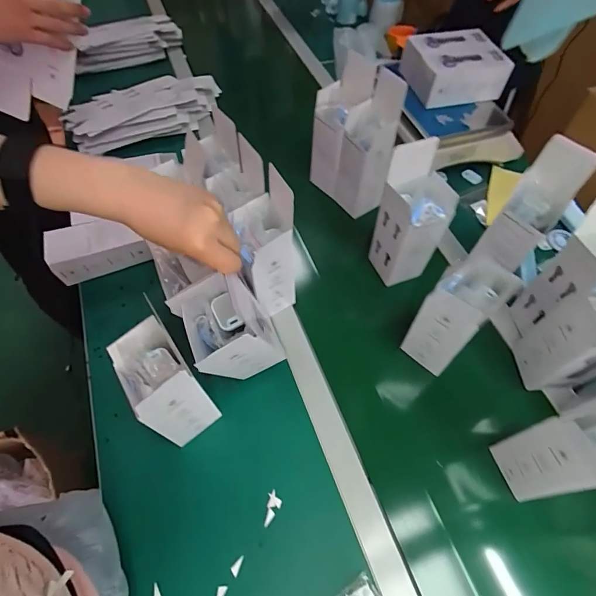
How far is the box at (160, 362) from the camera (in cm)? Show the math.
Endpoints: (143, 295), (220, 417)
Actual size ~ 18.3 cm
Size in the image = sqrt((220 - 143)**2 + (417 - 295)**2) = 144 px
Focal length ~ 380 px
Depth = focal length * actual size / size in the image = 380 * 18.3 / 144 = 48.3 cm
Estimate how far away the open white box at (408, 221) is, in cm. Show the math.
Endpoints: (433, 137), (396, 284)
Actual size ~ 23.9 cm
Size in the image = sqrt((433 - 396)**2 + (284 - 137)**2) = 152 px
Depth = focal length * actual size / size in the image = 380 * 23.9 / 152 = 59.8 cm
